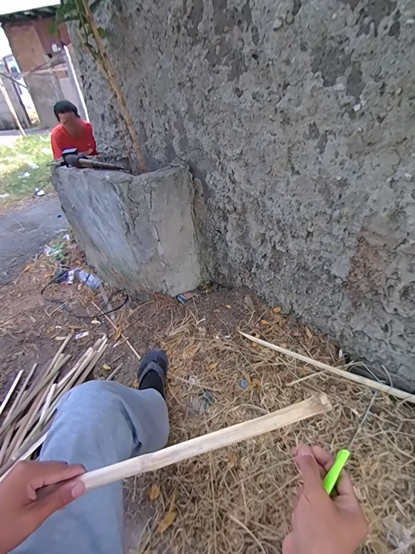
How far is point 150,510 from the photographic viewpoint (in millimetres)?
698

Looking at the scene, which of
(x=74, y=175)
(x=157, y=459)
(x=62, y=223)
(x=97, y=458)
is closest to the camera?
(x=157, y=459)

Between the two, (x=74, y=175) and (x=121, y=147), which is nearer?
(x=74, y=175)

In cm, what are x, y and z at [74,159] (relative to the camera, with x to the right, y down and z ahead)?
(-54.2, -47.8, 108.5)

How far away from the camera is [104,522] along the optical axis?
406 mm

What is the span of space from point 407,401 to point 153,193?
1.07 metres

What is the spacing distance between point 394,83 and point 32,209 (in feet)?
8.74

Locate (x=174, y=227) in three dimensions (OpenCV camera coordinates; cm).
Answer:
(-13.0, -19.6, 105.3)

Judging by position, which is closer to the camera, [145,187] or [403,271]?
[403,271]

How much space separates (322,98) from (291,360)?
0.78 m

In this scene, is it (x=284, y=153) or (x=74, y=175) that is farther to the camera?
(x=74, y=175)

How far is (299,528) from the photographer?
0.942ft

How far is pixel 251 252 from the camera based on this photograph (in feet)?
3.38

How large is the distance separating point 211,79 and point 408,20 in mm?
487

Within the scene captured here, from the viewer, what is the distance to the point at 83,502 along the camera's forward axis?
391 mm

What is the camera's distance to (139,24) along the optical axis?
86.4 cm

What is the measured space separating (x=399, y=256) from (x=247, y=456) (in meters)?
0.68

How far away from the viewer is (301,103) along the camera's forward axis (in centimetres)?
67.3

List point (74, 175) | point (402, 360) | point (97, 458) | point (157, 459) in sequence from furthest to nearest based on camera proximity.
point (74, 175) > point (402, 360) > point (97, 458) > point (157, 459)

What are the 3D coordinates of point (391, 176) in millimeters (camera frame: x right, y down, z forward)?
(435, -238, 629)

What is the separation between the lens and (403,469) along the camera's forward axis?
26.49 inches

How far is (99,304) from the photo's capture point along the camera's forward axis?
133.1cm

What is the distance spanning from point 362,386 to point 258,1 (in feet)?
3.64
